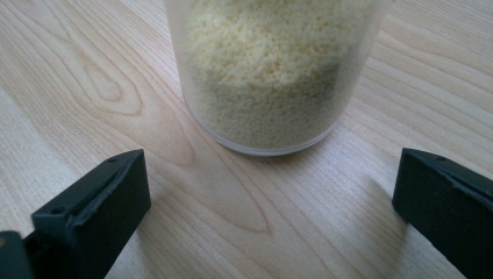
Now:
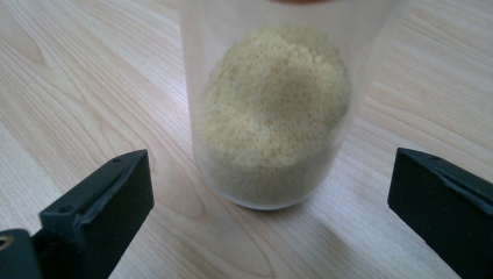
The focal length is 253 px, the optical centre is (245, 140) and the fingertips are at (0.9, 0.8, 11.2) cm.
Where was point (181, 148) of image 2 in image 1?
[173, 90]
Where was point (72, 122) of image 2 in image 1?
[55, 61]
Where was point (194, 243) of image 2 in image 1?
[181, 192]
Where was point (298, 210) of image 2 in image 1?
[301, 159]
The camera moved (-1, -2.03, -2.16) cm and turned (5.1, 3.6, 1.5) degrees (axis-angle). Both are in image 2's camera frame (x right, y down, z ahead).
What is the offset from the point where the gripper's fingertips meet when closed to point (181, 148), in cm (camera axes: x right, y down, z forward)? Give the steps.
In image 1: (173, 90)
Lens distortion: small
Corrected for the turn = (173, 90) rotated by (-5.1, -3.6, -1.5) degrees = (156, 114)
Disparity in y = 114 - 148 = -34 px
Pixels from centre = 114 - 140 = -26 px
Depth = (focal length * move down - pixels from centre * move ahead) / disparity = (253 * (-2.03) - (-26) * (-2.16)) / (-34) = (-513.59 - 56.16) / (-34) = -569.75 / (-34) = 16.8 cm
Right of the camera = (x - centre x) * depth / focal length = (181 - 245) * 16.8 / 253 = -4.2 cm
Down from the camera = (y - centre y) * depth / focal length = (148 - 140) * 16.8 / 253 = 0.5 cm
From the fingertips = (right, down, depth) - fingertips = (-4.2, 0.5, 16.8) - (0.9, 0.8, 11.2) = (-5.1, -0.3, 5.6) cm
Between the fingers? no
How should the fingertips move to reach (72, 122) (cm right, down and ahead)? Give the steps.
In image 1: (55, 61)
Lens distortion: small
Corrected for the turn = (55, 61) rotated by (-5.1, -3.6, -1.5) degrees = (32, 87)
Disparity in x = 32 - 72 = -40 px
Pixels from centre = 32 - 245 = -213 px
Depth = (focal length * move right - pixels from centre * move ahead) / disparity = (253 * (-1) - (-213) * (-2.16)) / (-40) = (-253 - 460.08) / (-40) = -713.08 / (-40) = 17.8 cm
Right of the camera = (x - centre x) * depth / focal length = (72 - 245) * 17.8 / 253 = -12.2 cm
Down from the camera = (y - centre y) * depth / focal length = (122 - 140) * 17.8 / 253 = -1.3 cm
From the fingertips = (right, down, depth) - fingertips = (-12.2, -1.3, 17.8) - (0.9, 0.8, 11.2) = (-13.1, -2.1, 6.6) cm
Between the fingers? no
